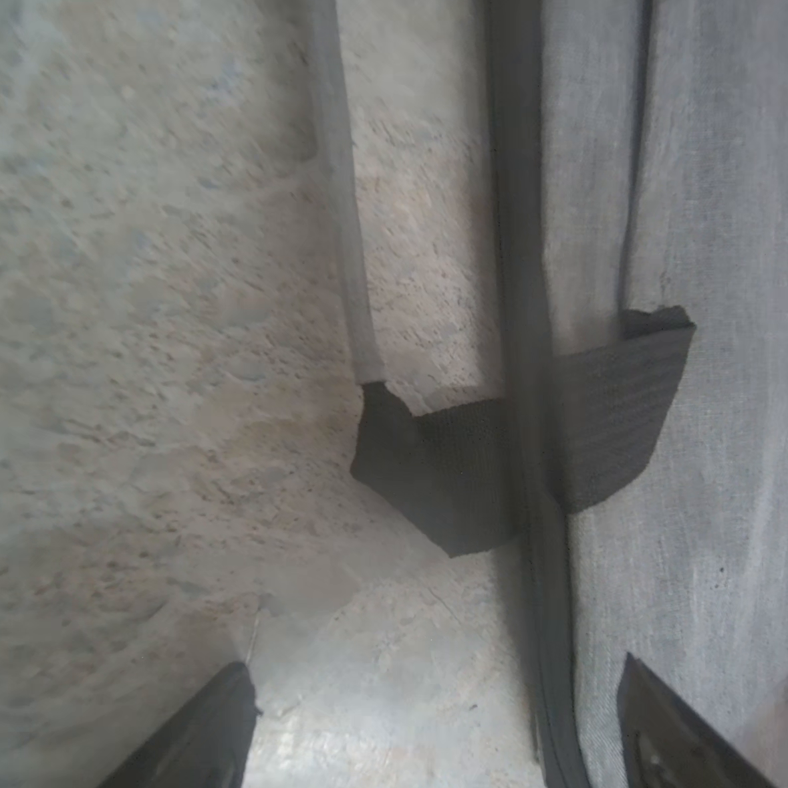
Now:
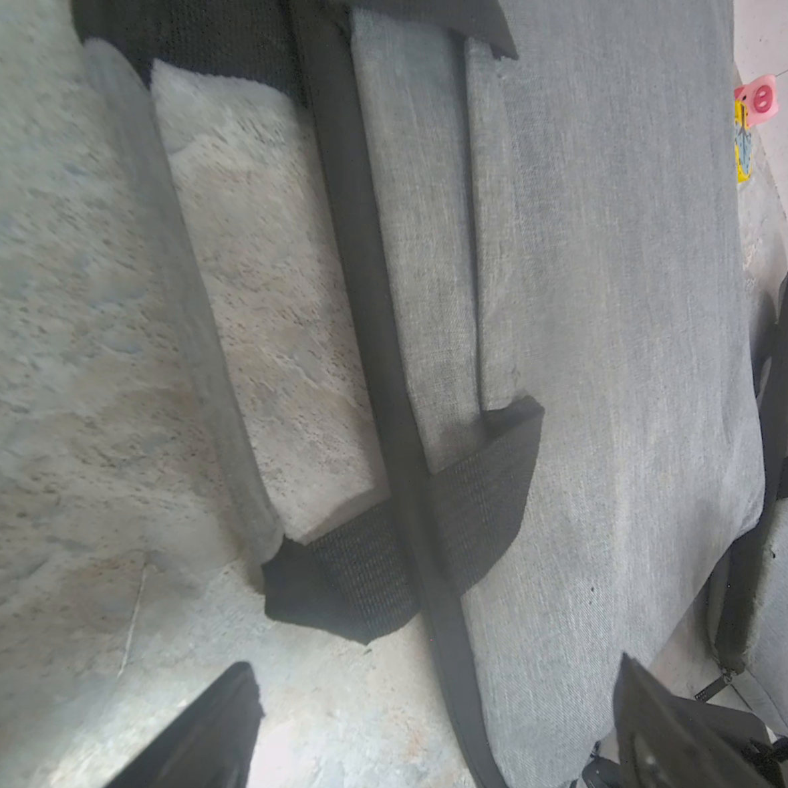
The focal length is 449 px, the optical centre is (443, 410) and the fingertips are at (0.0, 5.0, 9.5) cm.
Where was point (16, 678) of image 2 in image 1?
[132, 727]
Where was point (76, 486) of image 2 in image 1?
[196, 525]
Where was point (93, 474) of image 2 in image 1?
[213, 512]
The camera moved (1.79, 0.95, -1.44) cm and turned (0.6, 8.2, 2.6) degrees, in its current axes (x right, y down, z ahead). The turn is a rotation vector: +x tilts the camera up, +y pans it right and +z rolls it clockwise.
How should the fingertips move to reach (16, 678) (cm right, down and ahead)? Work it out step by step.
In image 1: (132, 727)
Lens distortion: small
Without the rotation = (132, 727) rotated by (-0.6, -8.2, -2.6) degrees = (40, 790)
Disparity in y = 790 - 678 = 112 px
Pixels from centre = 790 - 410 = 380 px
Depth = (focal length * move down - pixels from centre * move ahead) / disparity = (449 * 0.95 - 380 * (-1.44)) / 112 = (426.55 - (-547.2)) / 112 = 973.75 / 112 = 8.7 cm
Right of the camera: about -8.3 cm
Down from the camera: about 4.9 cm
From the fingertips = (right, down, depth) - fingertips = (-8.3, 4.9, 8.7) - (0.0, 5.0, 9.5) = (-8.3, -0.1, -0.8) cm
Would the fingertips close on that exact spot? no
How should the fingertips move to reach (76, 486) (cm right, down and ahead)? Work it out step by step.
In image 1: (196, 525)
Lens distortion: small
Without the rotation = (196, 525) rotated by (-0.6, -8.2, -2.6) degrees = (110, 555)
Disparity in y = 555 - 486 = 69 px
Pixels from centre = 555 - 410 = 145 px
Depth = (focal length * move down - pixels from centre * move ahead) / disparity = (449 * 0.95 - 145 * (-1.44)) / 69 = (426.55 - (-208.8)) / 69 = 635.35 / 69 = 9.2 cm
Right of the camera = (x - centre x) * depth / focal length = (76 - 443) * 9.2 / 449 = -7.5 cm
Down from the camera = (y - centre y) * depth / focal length = (486 - 410) * 9.2 / 449 = 1.6 cm
From the fingertips = (right, down, depth) - fingertips = (-7.5, 1.6, 9.2) - (0.0, 5.0, 9.5) = (-7.5, -3.4, -0.3) cm
Would the fingertips close on that exact spot? no
